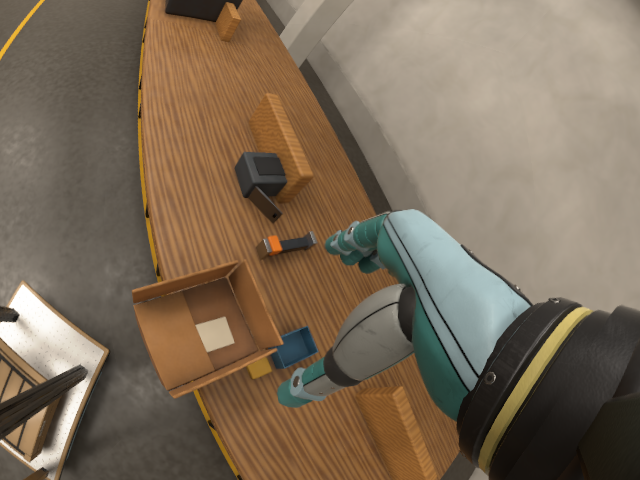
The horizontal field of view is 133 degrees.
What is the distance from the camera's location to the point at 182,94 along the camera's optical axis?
972mm

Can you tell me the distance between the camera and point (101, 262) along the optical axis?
44.61 inches

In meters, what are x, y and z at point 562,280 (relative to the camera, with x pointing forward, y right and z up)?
(1.718, 2.100, -0.351)

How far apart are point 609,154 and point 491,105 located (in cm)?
118.1

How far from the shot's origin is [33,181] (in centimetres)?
96.9

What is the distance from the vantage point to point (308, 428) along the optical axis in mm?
715

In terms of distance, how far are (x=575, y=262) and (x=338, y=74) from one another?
3.413 meters

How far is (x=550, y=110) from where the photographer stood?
157.6 centimetres

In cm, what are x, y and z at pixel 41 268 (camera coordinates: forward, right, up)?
(89.4, -143.3, -14.7)

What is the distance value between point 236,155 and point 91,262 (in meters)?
0.985

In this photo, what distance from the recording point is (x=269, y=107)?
0.997 meters

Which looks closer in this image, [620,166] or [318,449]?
[318,449]

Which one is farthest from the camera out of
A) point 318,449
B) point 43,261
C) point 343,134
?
point 343,134

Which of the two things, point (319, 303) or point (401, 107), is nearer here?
point (319, 303)

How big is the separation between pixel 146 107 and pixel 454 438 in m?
2.068

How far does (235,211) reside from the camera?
90.8 cm

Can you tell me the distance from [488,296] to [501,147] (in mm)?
2632

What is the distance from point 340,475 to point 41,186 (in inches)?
80.71

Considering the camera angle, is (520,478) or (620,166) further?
(620,166)

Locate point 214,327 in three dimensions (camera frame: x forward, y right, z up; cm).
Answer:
(51.8, -21.6, -17.9)

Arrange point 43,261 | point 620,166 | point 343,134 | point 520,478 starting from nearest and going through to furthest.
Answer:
point 520,478 → point 43,261 → point 620,166 → point 343,134

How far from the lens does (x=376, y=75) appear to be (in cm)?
282.6

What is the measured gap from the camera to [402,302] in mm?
95
